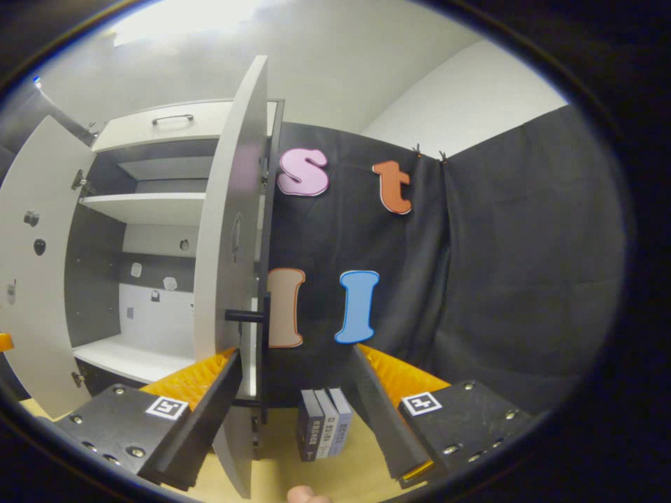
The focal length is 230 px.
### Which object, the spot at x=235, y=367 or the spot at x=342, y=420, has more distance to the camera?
the spot at x=342, y=420

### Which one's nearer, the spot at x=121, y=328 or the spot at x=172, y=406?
the spot at x=172, y=406

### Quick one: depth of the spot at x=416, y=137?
around 53.7 inches

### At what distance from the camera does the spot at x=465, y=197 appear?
around 34.6 inches

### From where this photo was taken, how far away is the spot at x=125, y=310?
around 19.1 inches

